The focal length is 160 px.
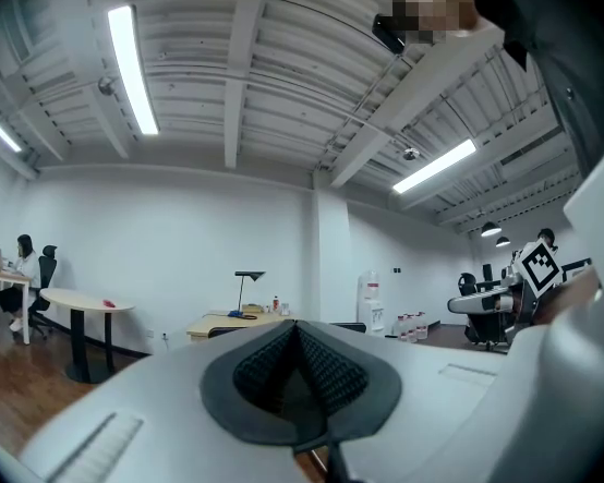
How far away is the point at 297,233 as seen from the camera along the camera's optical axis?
2.46 metres

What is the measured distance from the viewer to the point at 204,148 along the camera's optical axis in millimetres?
2091

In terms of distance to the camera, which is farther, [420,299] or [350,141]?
[420,299]

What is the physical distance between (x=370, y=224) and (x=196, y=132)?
3.31 metres

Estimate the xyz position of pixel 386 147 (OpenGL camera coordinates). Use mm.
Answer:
(1311, 1428, -2165)

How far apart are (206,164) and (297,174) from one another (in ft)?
4.74

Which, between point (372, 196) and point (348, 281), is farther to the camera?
point (372, 196)

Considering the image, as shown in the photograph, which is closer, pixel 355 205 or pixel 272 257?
pixel 272 257

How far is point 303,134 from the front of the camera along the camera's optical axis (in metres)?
2.04

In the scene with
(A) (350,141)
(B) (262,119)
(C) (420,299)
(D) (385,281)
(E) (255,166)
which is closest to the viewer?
(B) (262,119)

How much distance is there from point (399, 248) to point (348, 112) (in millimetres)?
2896

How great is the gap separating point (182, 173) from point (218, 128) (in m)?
0.87

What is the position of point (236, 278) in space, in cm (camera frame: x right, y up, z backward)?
(-85.1, -48.6, -199.8)

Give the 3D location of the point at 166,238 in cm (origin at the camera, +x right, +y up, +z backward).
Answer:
(-176.8, 3.5, -175.0)

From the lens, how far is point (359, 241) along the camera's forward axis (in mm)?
2869

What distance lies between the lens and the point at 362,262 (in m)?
2.80

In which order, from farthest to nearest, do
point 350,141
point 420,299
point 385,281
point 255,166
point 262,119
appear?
point 420,299 > point 385,281 > point 255,166 > point 350,141 > point 262,119

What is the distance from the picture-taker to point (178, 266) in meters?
1.75

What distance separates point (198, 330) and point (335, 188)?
263.6 centimetres

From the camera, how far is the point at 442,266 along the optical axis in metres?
3.87

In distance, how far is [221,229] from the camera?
81.15 inches

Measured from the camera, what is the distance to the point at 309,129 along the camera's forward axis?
1.95 meters

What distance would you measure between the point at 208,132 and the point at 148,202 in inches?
51.53
